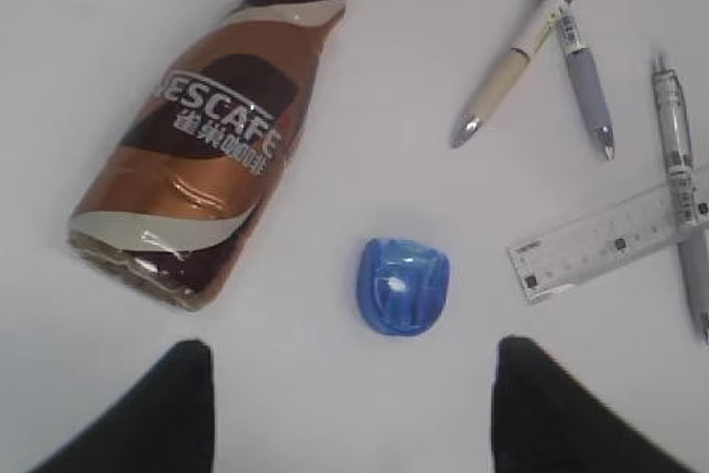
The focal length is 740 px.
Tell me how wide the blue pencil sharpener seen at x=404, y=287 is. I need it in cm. 3.8 cm
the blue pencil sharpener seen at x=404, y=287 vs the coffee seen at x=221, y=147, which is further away The blue pencil sharpener
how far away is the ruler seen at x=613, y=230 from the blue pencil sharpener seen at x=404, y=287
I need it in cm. 12.2 cm
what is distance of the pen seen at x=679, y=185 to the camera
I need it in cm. 37.2 cm
